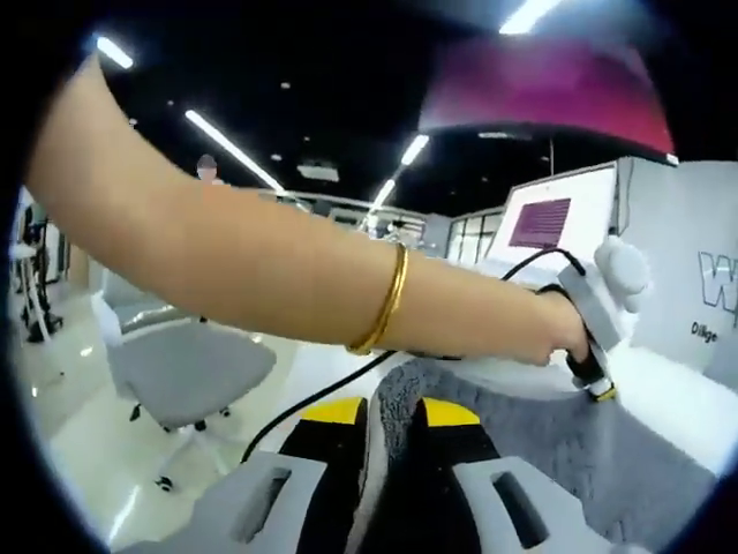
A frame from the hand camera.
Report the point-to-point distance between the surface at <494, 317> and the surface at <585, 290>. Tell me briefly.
Best guess: 10.2 centimetres.
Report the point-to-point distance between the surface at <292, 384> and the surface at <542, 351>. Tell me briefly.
Best guess: 21.4 centimetres.
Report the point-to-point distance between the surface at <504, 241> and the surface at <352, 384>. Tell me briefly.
Best guess: 50.3 centimetres.
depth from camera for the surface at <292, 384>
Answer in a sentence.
The camera is 20.1 centimetres from the surface at <292, 384>.
